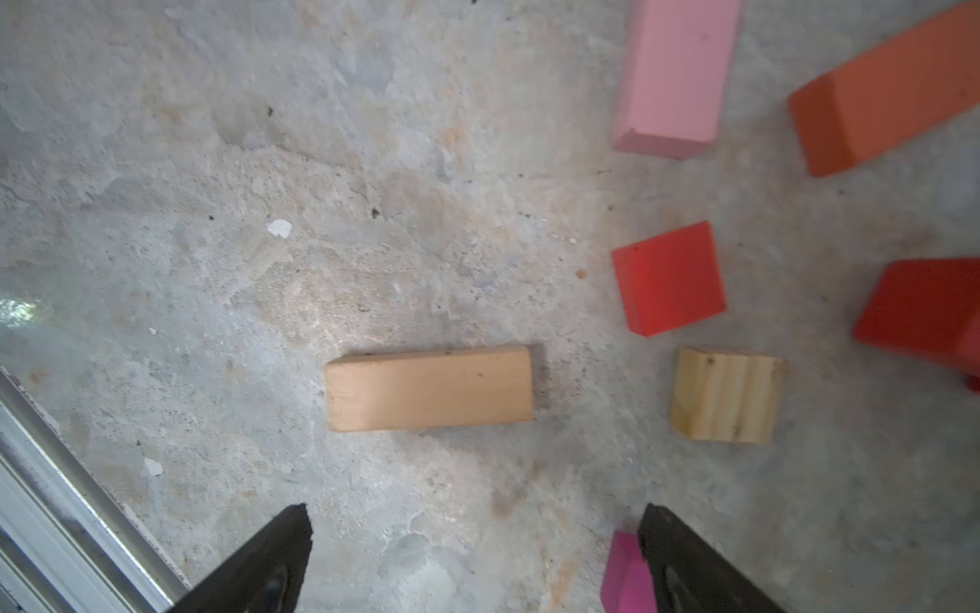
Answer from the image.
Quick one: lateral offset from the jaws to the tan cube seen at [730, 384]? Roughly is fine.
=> right by 9 centimetres
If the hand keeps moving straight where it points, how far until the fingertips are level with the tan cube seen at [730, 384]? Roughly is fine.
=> 4 centimetres
